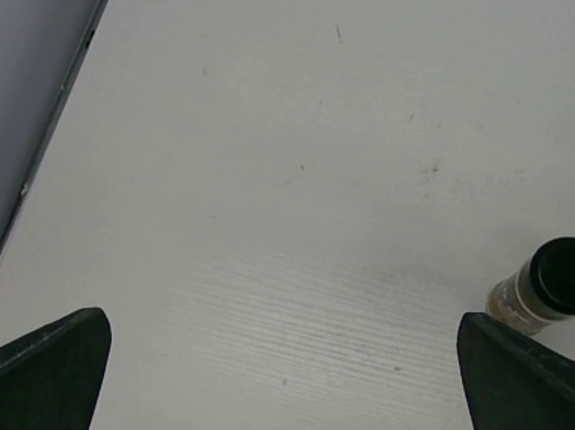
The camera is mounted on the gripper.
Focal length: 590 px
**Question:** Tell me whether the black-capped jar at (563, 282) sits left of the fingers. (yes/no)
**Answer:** no

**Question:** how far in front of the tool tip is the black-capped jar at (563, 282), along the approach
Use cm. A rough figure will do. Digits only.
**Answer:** 9

